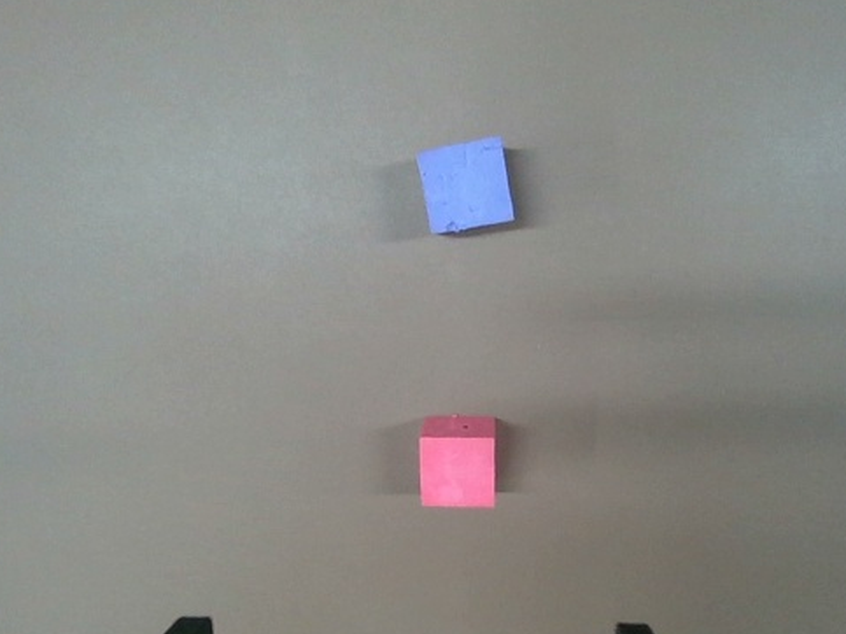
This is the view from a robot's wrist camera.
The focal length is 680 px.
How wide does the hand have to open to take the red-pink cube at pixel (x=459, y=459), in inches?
2.4

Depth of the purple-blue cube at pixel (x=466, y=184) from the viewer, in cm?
48.8

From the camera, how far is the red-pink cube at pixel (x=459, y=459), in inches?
21.3

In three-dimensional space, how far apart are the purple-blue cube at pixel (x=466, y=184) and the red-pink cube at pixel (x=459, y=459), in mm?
209

